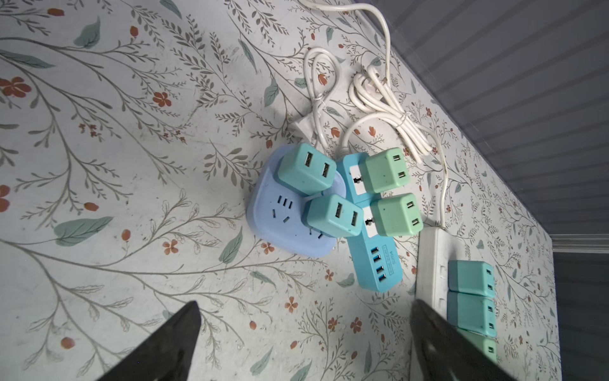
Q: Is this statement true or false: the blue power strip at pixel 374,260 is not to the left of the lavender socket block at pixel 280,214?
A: True.
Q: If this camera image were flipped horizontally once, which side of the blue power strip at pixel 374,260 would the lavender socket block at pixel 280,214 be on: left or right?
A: Right.
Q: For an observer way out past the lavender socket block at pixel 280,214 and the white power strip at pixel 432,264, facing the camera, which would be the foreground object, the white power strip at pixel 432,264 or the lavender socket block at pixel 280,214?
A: The white power strip.
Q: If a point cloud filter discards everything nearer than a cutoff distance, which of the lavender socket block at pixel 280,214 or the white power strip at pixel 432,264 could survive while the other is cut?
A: The white power strip.
